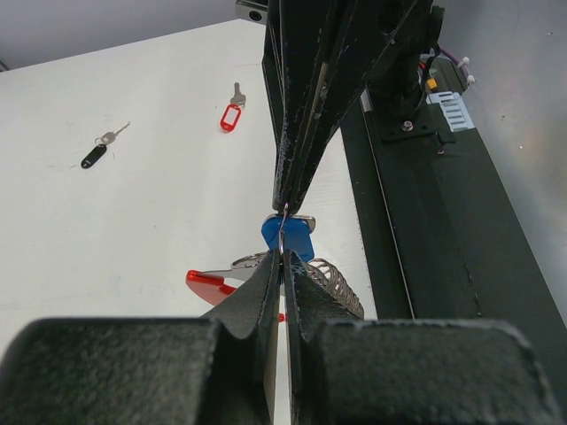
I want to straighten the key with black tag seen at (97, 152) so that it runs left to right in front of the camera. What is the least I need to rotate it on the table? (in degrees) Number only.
59
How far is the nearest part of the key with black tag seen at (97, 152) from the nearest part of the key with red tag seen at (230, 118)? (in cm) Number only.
16.0
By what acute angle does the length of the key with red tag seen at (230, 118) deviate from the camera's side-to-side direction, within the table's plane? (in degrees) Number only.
81
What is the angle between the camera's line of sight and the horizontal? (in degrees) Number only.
59
